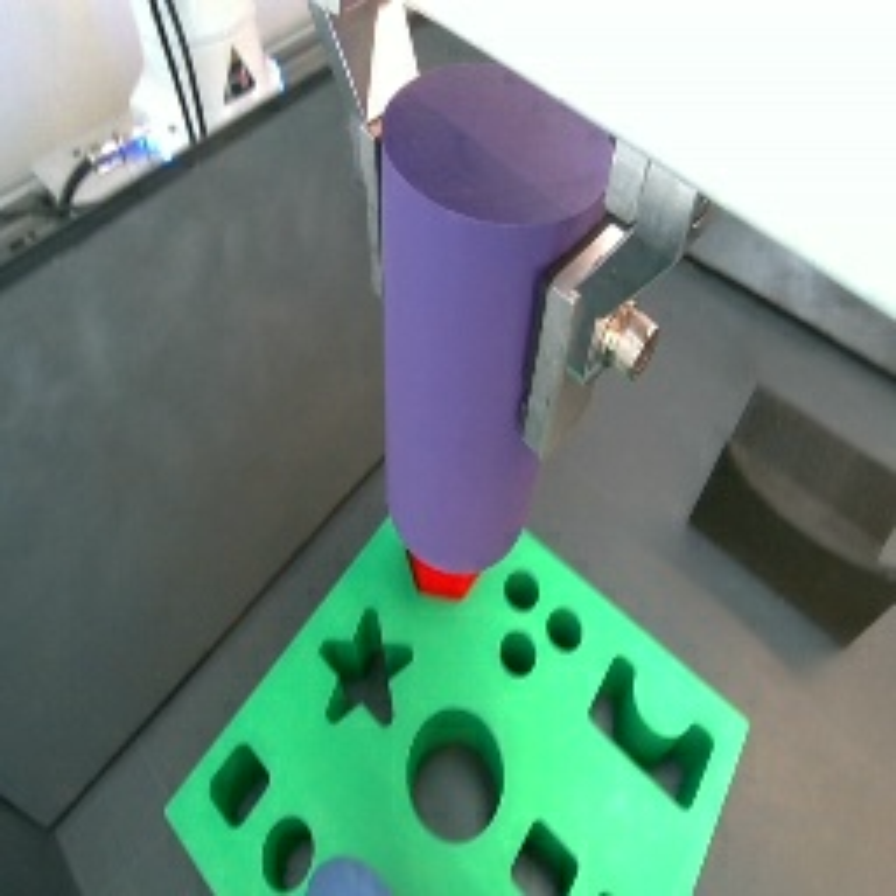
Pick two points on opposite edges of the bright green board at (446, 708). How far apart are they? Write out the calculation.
Actual span ≈ 27.9 cm
Edge pixels: (243, 708), (733, 708)
Span in the image = 733 - 243 = 490 px
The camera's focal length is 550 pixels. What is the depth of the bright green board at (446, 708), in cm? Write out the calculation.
Distance from the camera = focal length · actual span / span in the image = 550 · 27.9 / 490 = 31.3 cm
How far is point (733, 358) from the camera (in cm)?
50.7
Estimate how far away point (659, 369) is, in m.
0.50
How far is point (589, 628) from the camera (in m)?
0.33
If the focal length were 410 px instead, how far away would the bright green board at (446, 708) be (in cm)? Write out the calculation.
Distance from the camera = focal length · actual span / span in the image = 410 · 27.9 / 490 = 23.3 cm
